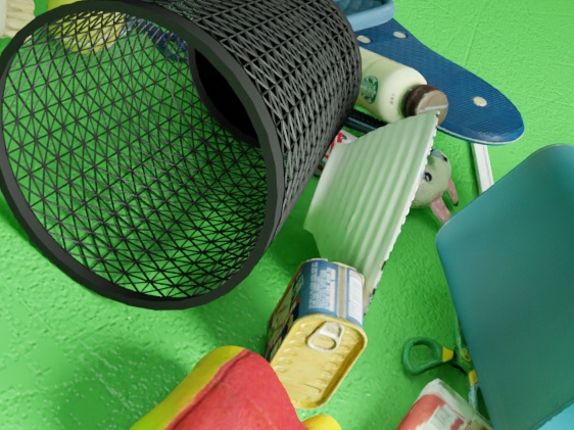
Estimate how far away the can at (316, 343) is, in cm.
66.5
